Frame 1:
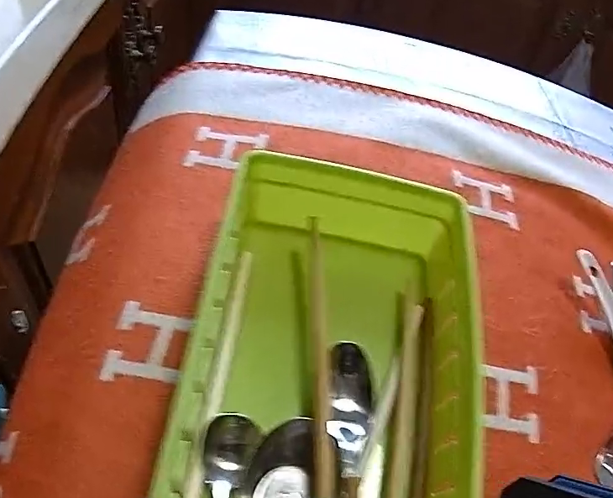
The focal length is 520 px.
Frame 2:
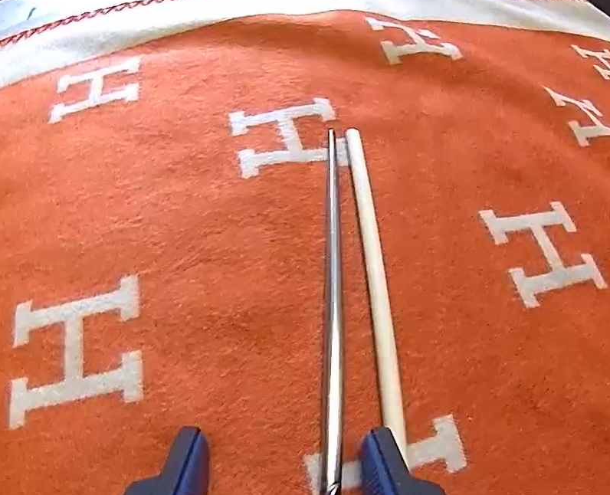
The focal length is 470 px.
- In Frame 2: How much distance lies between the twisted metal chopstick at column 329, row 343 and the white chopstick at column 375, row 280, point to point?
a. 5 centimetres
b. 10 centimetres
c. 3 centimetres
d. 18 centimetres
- c. 3 centimetres
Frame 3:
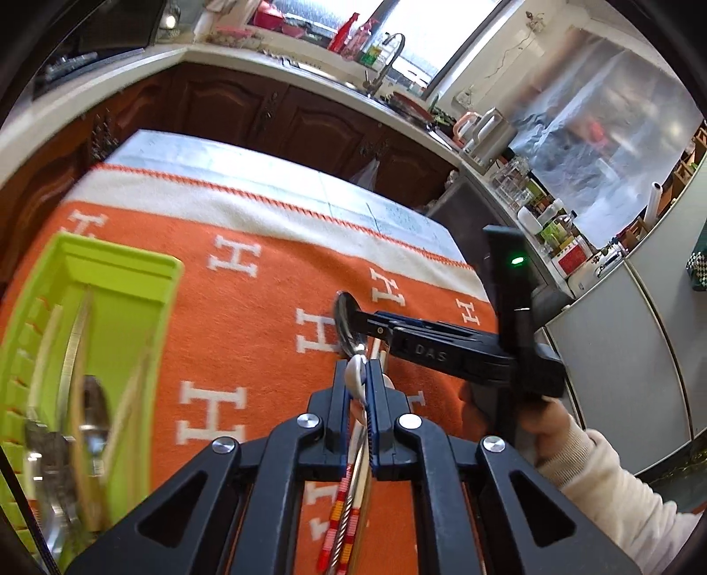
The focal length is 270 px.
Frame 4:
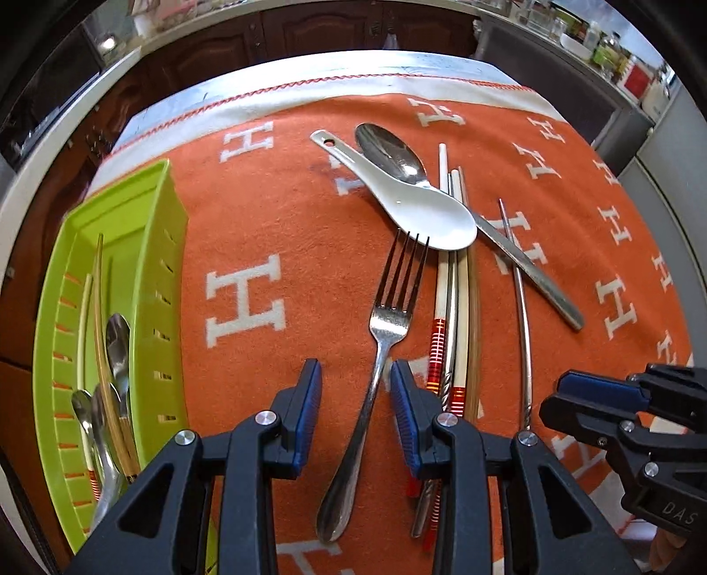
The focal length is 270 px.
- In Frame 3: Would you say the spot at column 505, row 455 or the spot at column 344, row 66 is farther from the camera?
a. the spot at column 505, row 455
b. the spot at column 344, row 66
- b. the spot at column 344, row 66
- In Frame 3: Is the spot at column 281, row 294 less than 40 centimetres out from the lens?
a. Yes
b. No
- a. Yes
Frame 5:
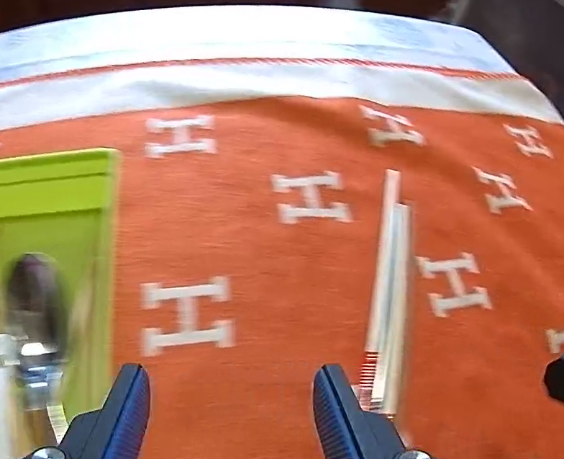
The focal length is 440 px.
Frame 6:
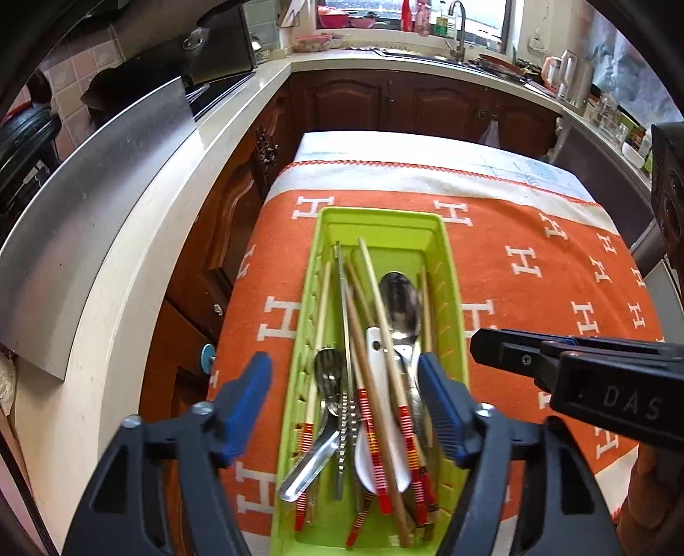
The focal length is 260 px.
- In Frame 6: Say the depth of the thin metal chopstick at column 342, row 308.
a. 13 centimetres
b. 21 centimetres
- b. 21 centimetres
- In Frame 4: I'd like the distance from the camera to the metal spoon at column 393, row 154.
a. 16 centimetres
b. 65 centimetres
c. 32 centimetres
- a. 16 centimetres
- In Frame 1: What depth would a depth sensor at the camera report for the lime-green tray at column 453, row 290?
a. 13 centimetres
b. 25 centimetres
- b. 25 centimetres
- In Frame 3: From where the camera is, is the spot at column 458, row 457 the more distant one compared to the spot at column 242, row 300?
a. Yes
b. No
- b. No
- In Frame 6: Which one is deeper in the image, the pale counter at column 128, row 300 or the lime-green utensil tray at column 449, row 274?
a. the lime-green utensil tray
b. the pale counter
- a. the lime-green utensil tray
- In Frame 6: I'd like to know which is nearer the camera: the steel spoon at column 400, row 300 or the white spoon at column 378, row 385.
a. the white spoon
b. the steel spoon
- a. the white spoon
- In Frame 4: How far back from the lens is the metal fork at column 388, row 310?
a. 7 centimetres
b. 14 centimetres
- b. 14 centimetres
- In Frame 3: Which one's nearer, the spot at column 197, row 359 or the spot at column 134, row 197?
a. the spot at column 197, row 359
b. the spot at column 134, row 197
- a. the spot at column 197, row 359
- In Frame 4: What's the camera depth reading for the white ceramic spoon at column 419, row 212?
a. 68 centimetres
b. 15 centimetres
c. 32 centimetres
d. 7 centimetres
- b. 15 centimetres
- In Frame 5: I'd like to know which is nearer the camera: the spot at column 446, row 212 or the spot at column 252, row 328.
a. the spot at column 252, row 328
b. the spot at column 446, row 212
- a. the spot at column 252, row 328
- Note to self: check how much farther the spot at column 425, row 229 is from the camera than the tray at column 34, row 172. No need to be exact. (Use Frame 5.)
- 6 centimetres.
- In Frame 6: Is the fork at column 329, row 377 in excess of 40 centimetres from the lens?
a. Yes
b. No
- b. No
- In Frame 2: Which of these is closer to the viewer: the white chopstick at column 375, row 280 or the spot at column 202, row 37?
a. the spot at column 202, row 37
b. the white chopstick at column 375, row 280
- b. the white chopstick at column 375, row 280
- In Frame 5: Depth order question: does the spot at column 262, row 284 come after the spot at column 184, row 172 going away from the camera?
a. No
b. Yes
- a. No
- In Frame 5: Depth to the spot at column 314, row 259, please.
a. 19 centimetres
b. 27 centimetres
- b. 27 centimetres
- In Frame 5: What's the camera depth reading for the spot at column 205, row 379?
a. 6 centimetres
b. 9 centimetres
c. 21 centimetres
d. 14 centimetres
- c. 21 centimetres
